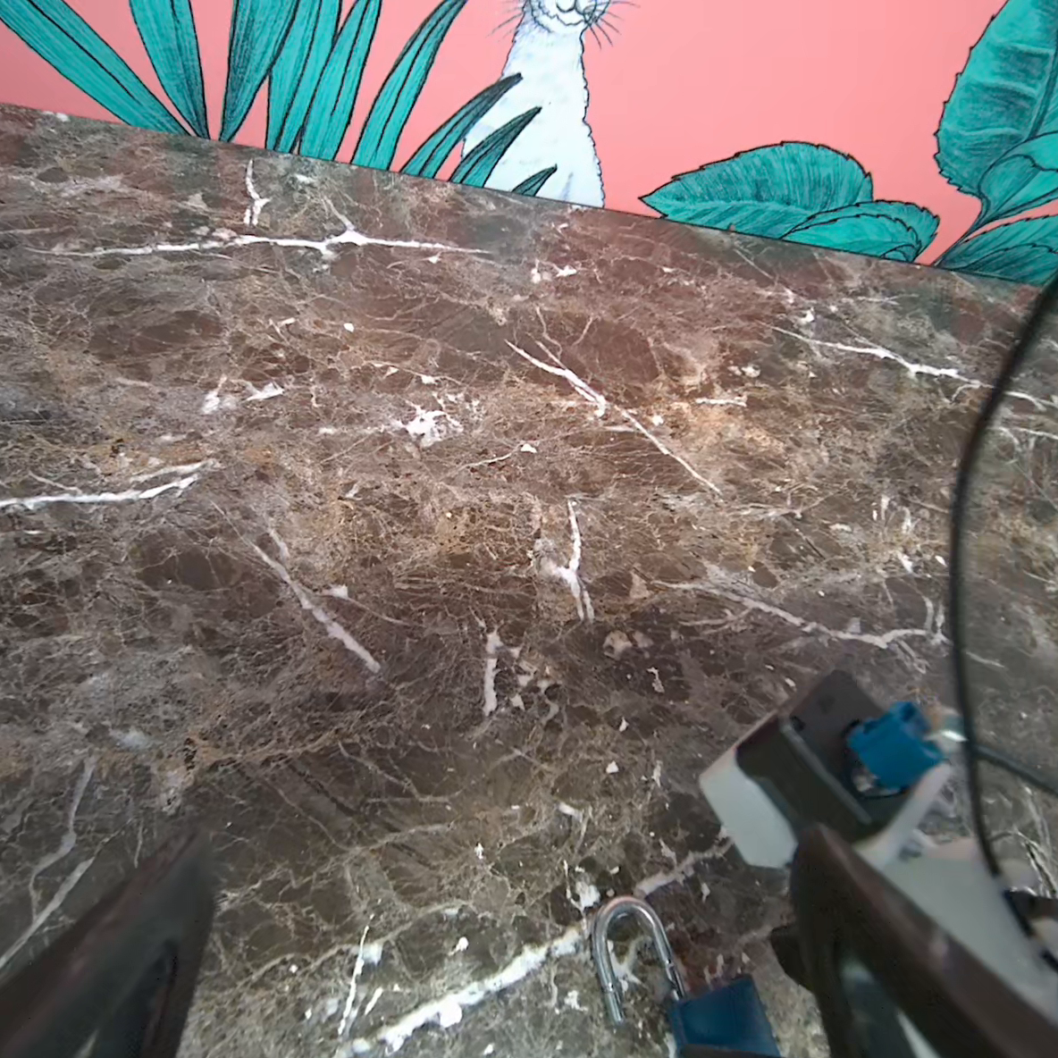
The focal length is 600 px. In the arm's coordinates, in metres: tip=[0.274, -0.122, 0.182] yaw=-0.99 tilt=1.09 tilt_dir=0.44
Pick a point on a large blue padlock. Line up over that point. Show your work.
Large blue padlock: at (724, 1018)
Where the gripper would land: (379, 925)
Offset right in the image ≈ 0.130 m
Offset up in the image ≈ -0.029 m
Image right, in the arm's axes = (cos(yaw), sin(yaw)) = (cos(-0.99), sin(-0.99)) = (0.549, -0.836)
Image up, in the arm's axes = (-sin(yaw), cos(yaw)) = (0.836, 0.549)
Move = offset right · image right + offset up · image up = 0.130 · (0.549, -0.836) + (-0.029) · (0.836, 0.549) = (0.047, -0.125) m
Target = tip + move = (0.274, -0.122) + (0.047, -0.125) = (0.321, -0.247) m
Distance to move = √(0.047² + (-0.125)²) = 0.134 m
Lined up before moving (within 0.02 m)? 0.134 ≥ 0.02, so no
